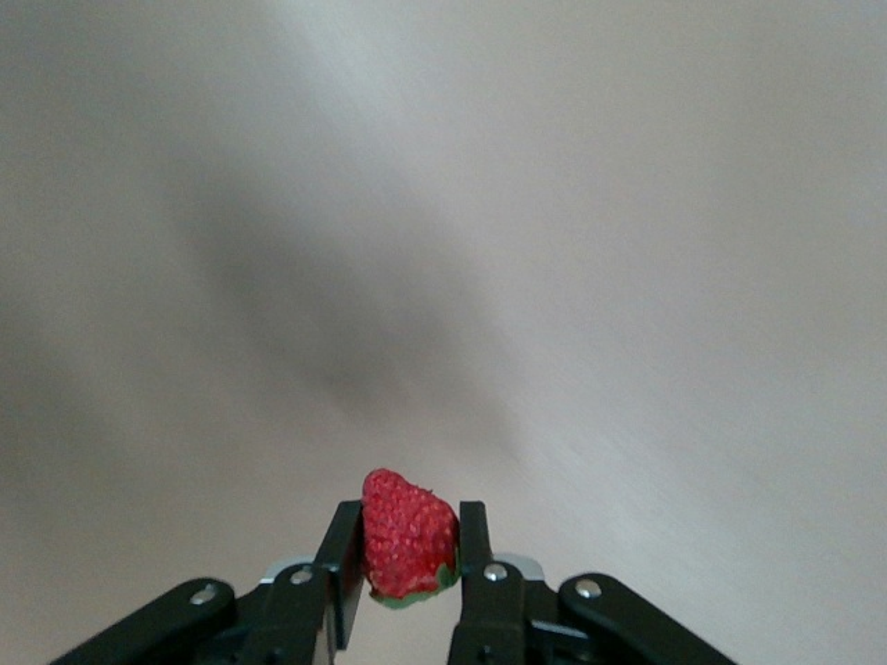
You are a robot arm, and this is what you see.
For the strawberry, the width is 0.025 m.
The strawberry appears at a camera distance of 0.134 m.
